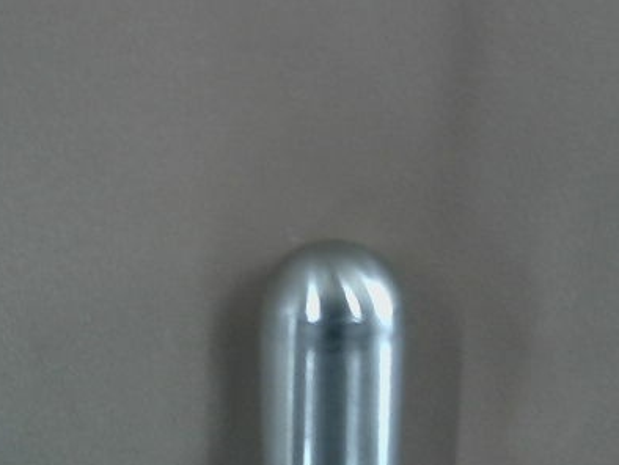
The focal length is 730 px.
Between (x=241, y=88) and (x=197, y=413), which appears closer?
(x=241, y=88)

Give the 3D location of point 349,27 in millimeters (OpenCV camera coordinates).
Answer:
(7, -34, 120)

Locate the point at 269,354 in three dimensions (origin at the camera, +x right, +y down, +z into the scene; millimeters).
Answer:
(-7, 22, 131)

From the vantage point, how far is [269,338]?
0.131 meters

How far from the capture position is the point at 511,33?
0.121m

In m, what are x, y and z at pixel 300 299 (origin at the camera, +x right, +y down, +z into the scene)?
(-0.002, 0.012, 0.127)

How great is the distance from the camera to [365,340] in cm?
12.7

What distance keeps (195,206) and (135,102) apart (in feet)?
0.068

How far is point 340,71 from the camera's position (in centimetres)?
12.3

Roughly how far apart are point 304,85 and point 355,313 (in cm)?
4.0

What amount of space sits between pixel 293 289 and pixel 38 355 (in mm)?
51

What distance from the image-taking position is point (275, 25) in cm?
12.0

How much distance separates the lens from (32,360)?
5.48 inches

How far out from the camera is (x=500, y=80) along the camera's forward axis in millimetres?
124

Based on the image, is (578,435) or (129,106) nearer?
(129,106)

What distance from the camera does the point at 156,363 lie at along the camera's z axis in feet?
0.459

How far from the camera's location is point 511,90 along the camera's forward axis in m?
0.124

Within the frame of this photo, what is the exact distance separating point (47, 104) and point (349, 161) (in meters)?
0.052

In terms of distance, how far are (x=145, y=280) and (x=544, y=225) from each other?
0.241ft

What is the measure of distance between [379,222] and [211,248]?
0.031m
